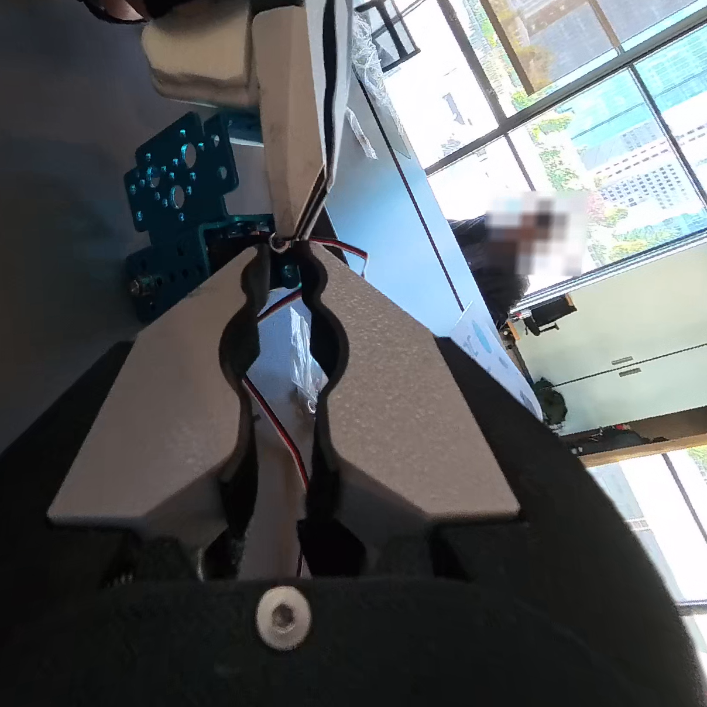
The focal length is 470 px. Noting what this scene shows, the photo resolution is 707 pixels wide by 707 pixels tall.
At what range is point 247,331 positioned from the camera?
0.10 metres

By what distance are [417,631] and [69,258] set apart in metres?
0.14

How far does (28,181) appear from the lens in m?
0.13

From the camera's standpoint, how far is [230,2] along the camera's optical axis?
128 millimetres

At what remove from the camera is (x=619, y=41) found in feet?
9.94

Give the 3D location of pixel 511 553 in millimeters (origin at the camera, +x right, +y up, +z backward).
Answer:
(19, -24, -67)

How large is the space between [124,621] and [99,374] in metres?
0.05

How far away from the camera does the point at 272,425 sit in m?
0.20

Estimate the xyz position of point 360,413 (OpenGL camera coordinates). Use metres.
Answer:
(0.000, -0.009, -0.082)

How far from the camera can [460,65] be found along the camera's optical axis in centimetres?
340.5

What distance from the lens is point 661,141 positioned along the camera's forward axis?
308.6 cm

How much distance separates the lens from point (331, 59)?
0.516 feet

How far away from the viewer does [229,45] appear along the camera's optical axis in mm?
128

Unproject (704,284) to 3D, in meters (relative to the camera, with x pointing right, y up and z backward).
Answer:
(2.146, 0.473, -3.230)

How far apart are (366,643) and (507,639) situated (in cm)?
1.5
